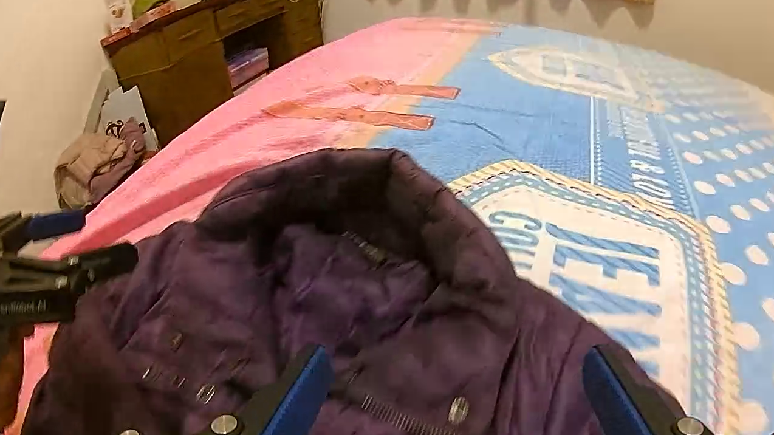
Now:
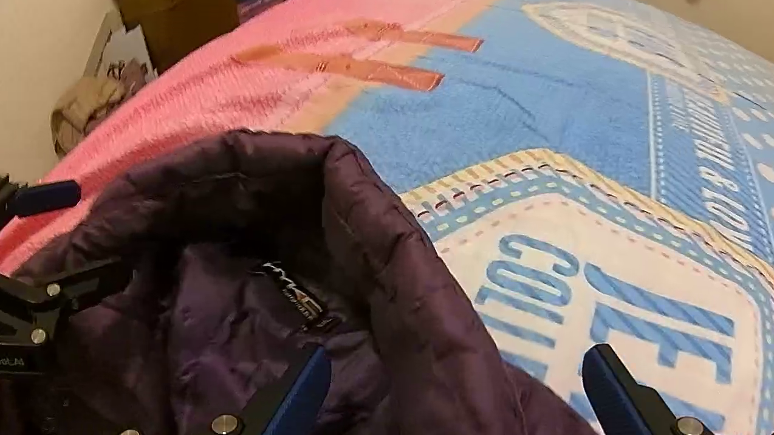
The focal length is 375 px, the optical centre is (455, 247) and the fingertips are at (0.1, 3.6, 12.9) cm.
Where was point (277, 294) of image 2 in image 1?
[355, 249]
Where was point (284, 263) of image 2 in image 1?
[356, 232]
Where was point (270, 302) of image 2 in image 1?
[352, 253]
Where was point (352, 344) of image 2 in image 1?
[407, 268]
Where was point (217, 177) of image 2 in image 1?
[314, 177]
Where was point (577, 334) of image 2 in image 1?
[545, 261]
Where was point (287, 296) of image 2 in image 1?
[361, 250]
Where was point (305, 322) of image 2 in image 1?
[373, 264]
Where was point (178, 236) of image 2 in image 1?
[279, 219]
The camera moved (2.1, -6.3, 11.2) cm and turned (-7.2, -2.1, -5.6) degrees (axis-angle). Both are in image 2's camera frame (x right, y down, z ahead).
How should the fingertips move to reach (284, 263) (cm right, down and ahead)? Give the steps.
Same point in image 1: (356, 232)
Lens distortion: too large to triangulate
Depth ≈ 16.5 cm
Right of the camera ≈ -8.1 cm
Down from the camera ≈ 0.8 cm
Offset = (right, down, depth) − fingertips = (-8.1, 0.8, 16.5) − (0.1, 3.6, 12.9) = (-8.2, -2.8, 3.6) cm
Is that point where the fingertips would close? no
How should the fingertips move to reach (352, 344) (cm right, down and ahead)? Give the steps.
Same point in image 1: (407, 268)
Lens distortion: small
Corrected for the turn = (407, 268) rotated by (7.2, 2.1, 5.6) degrees = (421, 217)
Disparity in y = 217 − 344 = -127 px
Pixels from centre = 217 − 247 = -30 px
Depth = (focal length × move down − pixels from centre × move ahead) ÷ disparity = (375 × (-6.3) − (-30) × 11.2) ÷ (-127) = (-2362.5 − (-336)) ÷ (-127) = -2026.5 ÷ (-127) = 16.0 cm
Right of the camera ≈ -4.6 cm
Down from the camera ≈ 4.3 cm
Offset = (right, down, depth) − fingertips = (-4.6, 4.3, 16.0) − (0.1, 3.6, 12.9) = (-4.7, 0.7, 3.1) cm
Is that point where the fingertips would close? no
